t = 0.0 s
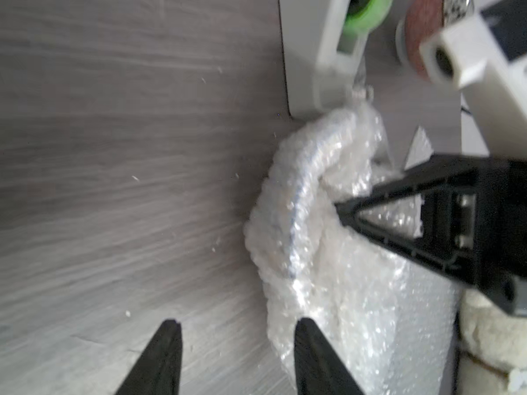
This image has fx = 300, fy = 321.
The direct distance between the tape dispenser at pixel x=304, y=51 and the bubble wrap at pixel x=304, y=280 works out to 14 cm.
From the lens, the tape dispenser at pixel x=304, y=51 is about 20 cm away.
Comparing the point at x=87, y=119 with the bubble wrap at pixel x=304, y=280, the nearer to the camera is the point at x=87, y=119.
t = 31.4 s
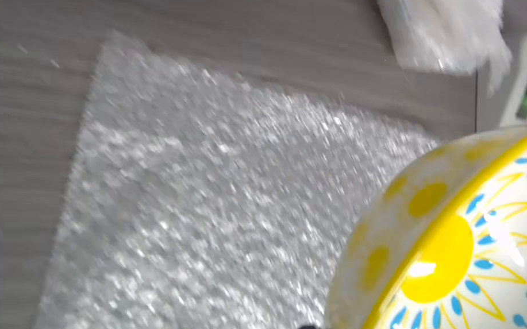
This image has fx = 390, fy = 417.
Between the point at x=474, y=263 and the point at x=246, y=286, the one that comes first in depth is the point at x=474, y=263.
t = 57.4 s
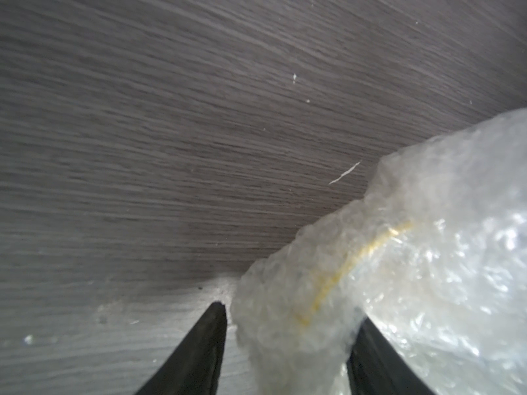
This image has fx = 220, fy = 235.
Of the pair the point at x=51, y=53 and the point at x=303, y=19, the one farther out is the point at x=303, y=19.
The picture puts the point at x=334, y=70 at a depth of 11 cm.
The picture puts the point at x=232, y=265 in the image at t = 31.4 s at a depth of 26 cm.
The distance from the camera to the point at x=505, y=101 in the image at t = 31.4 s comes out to 34 cm.
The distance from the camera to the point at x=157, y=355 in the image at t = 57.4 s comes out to 11 cm.
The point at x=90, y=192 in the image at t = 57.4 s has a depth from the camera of 9 cm.
